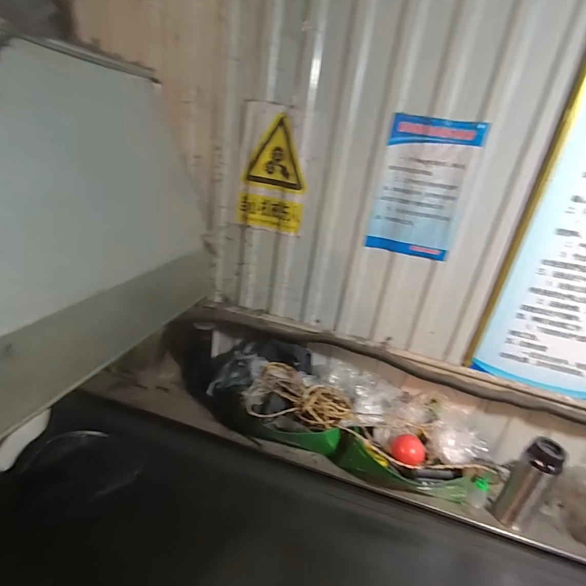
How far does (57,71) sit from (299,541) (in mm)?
1121

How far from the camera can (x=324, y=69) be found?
2.666 ft

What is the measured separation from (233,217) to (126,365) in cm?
61.0

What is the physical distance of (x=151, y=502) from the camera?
0.864 m

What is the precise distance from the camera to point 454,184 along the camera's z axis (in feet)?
2.750

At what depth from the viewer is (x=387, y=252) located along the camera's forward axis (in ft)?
3.064

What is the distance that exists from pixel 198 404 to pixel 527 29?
49.46 inches

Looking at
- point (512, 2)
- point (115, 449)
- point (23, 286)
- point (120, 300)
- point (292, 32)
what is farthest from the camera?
point (115, 449)

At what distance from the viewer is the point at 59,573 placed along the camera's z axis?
2.307ft

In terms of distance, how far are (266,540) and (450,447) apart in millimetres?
556

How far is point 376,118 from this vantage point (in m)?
0.822

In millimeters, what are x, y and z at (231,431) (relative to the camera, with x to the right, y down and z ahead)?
(-181, 405, 1016)

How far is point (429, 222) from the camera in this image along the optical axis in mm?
878

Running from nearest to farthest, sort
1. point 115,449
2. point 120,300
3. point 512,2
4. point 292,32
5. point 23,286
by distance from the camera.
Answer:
point 23,286, point 120,300, point 512,2, point 292,32, point 115,449

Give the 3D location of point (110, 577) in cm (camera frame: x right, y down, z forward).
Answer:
(-41.2, 64.0, 76.1)

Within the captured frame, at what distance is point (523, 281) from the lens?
2.879 ft

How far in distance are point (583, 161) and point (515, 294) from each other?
0.307m

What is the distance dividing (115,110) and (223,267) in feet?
1.905

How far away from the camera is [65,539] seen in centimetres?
72.9

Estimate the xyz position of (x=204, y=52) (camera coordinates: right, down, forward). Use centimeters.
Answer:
(-20.6, -55.5, 84.6)

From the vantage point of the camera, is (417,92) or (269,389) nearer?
(417,92)

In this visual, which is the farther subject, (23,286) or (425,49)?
(425,49)

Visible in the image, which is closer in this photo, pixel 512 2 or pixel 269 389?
pixel 512 2
